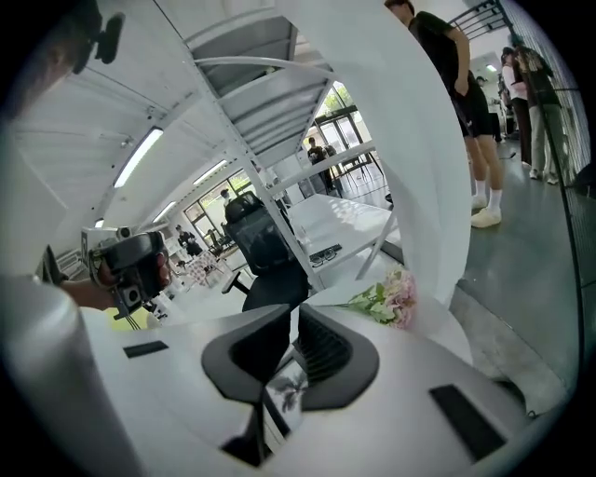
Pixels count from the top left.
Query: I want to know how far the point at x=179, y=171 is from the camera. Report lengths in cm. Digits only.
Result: 297.8
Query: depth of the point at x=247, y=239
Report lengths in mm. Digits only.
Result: 1210
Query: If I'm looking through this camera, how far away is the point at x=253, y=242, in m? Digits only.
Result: 1.209
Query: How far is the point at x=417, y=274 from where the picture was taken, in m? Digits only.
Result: 0.546
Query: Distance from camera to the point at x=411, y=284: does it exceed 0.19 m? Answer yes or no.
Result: Yes
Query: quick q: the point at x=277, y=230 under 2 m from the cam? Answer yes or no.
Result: Yes
